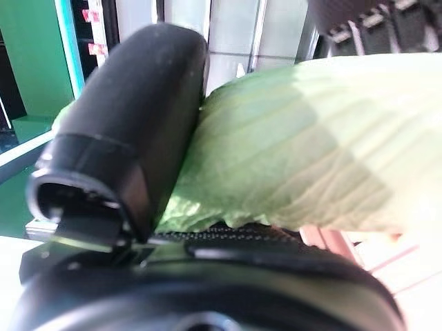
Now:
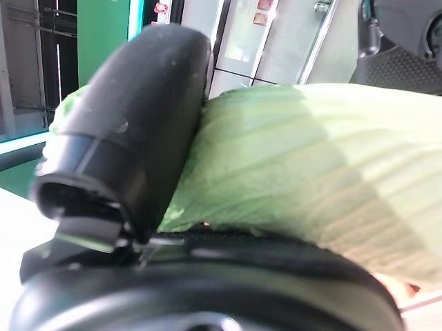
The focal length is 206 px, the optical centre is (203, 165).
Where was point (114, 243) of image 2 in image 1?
moved
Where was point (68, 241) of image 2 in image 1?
moved
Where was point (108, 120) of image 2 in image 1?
moved
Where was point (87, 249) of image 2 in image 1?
moved
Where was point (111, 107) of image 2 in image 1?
moved
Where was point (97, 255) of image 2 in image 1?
on the gripper
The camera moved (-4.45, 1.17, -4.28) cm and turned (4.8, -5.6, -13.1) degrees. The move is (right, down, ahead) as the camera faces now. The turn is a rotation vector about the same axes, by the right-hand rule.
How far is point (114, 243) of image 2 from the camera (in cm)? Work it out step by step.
Match in image 1: it moved, so can't triangulate
Depth by eye ≈ 5.2 cm
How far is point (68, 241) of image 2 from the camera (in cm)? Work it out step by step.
Match in image 1: it moved, so can't triangulate
Depth by eye ≈ 5.2 cm
